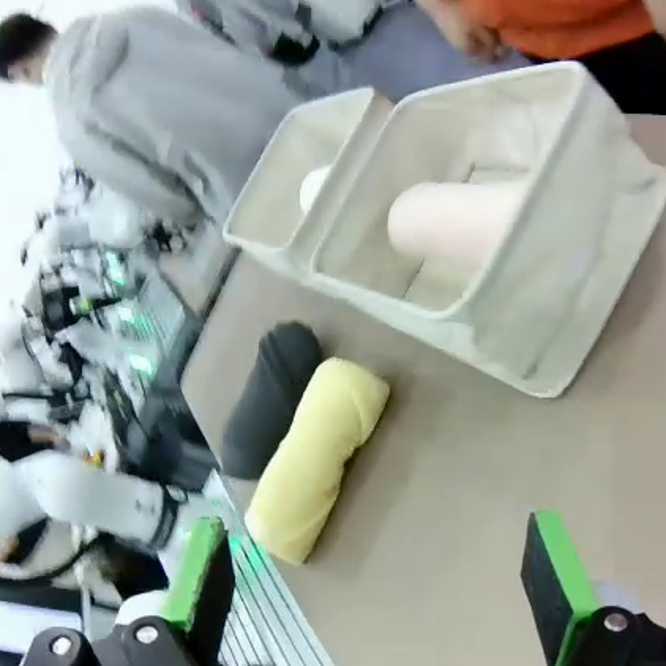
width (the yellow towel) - 7.1 centimetres
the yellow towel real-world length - 21.0 centimetres
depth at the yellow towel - 56.0 centimetres
